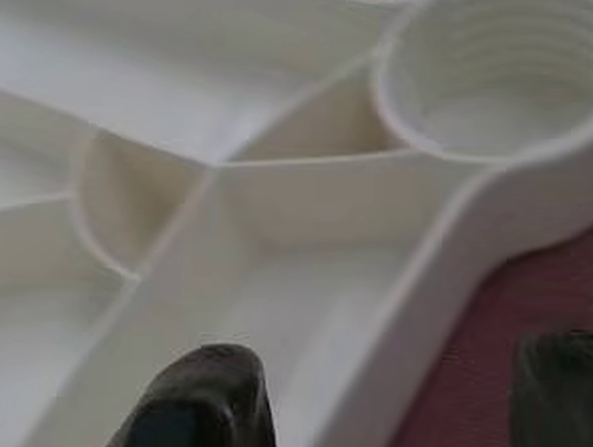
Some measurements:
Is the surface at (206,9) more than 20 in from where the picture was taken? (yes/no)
no
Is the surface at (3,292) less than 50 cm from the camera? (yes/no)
yes
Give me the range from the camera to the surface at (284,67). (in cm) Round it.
23 cm
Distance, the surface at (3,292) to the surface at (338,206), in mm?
89 mm
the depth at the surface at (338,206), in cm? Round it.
17 cm
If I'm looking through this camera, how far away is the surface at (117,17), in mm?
264 mm
